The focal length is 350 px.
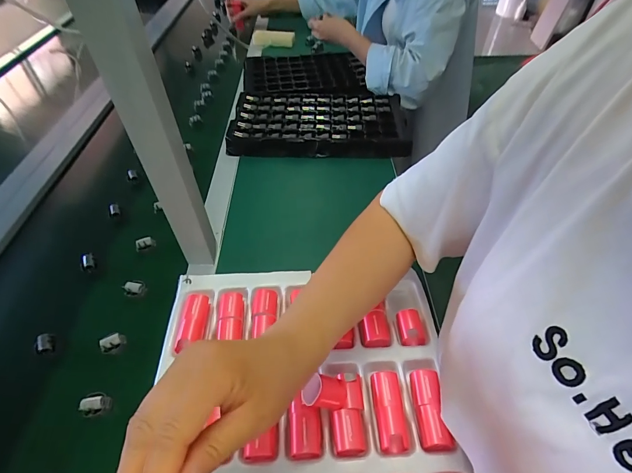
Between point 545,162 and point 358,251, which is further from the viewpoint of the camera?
point 358,251

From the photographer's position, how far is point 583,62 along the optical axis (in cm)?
21.8

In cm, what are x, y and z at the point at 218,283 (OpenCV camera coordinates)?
(-12.9, 6.2, 46.5)

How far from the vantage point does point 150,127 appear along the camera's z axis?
0.34 meters

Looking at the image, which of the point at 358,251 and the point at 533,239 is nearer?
the point at 533,239

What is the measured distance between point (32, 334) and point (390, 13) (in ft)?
3.37

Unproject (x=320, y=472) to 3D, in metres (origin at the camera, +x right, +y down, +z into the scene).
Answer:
(0.005, 0.223, 0.331)

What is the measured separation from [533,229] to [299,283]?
0.974ft

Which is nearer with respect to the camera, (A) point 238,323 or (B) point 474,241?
(B) point 474,241

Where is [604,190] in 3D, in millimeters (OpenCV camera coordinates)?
(163, -26, 198)

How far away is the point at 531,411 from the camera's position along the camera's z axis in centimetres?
21.3

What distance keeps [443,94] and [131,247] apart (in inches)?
30.02

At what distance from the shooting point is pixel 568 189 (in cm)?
21.6

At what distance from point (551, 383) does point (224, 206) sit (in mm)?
664

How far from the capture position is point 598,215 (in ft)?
0.66

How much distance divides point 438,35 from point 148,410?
83.5 centimetres

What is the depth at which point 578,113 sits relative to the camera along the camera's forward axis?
22.2 centimetres

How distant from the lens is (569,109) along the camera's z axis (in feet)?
0.73

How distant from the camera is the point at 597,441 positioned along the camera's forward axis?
7.24 inches

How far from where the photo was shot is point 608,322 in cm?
19.3

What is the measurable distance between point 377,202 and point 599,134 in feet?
0.73

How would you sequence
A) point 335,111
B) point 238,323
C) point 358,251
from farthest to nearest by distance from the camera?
1. point 335,111
2. point 238,323
3. point 358,251

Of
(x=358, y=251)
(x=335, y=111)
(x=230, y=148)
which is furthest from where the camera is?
(x=335, y=111)
